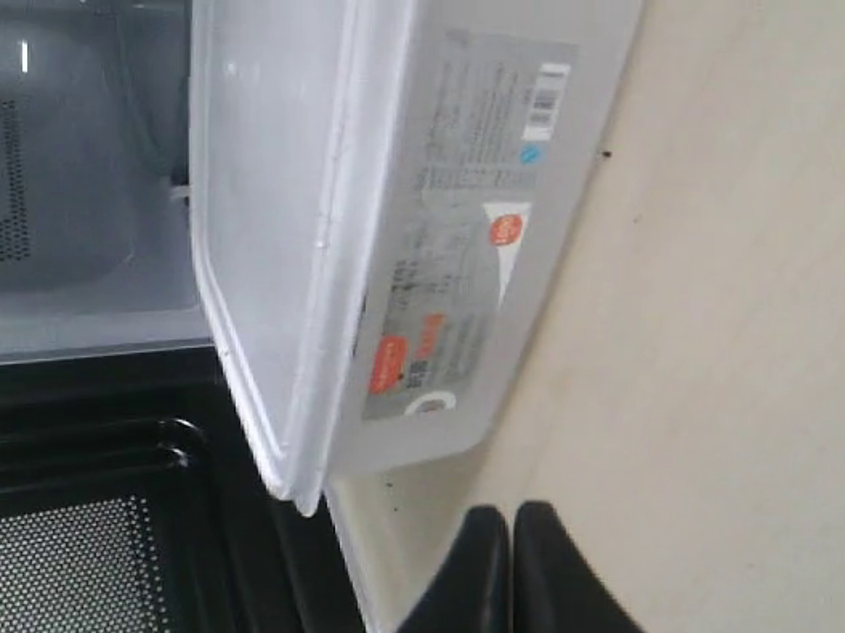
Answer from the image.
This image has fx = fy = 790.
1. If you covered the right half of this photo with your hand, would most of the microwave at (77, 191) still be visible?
yes
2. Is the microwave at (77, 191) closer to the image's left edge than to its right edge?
yes
